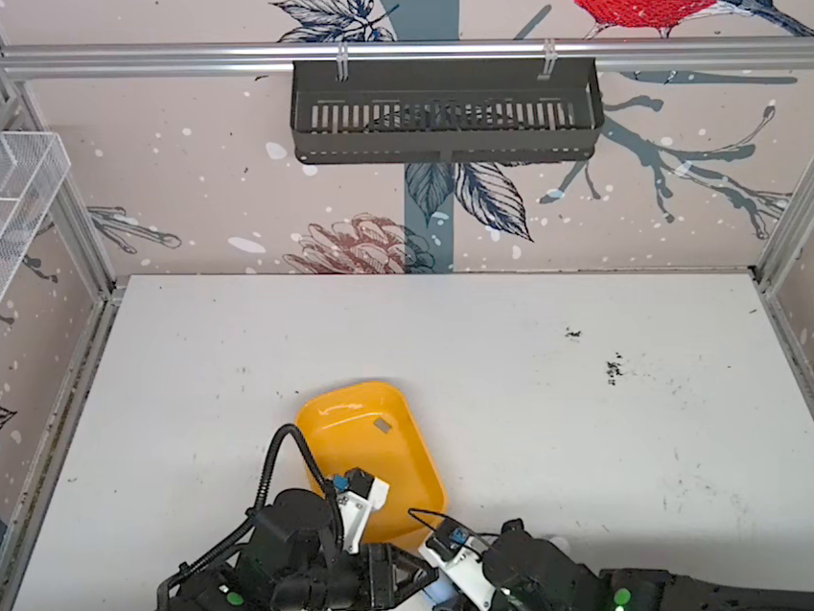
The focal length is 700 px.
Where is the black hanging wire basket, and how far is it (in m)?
(443, 111), 1.058 m
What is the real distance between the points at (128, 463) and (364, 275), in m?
0.510
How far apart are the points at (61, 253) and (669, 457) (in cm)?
102.3
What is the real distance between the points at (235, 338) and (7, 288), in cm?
40.7
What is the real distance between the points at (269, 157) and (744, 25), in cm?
70.1
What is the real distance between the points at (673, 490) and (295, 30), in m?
0.821
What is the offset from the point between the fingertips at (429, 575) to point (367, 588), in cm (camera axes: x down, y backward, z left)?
-1.5, 8.4, 6.5
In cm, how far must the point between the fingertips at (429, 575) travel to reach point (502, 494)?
22.4
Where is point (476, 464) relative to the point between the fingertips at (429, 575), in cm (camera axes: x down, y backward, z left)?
-8.5, -21.7, -7.7
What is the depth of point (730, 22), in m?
0.936
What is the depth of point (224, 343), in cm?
115.0
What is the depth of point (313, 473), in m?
0.769
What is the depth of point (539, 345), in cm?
114.0
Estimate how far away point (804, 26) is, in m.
0.937
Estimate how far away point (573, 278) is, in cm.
124.1
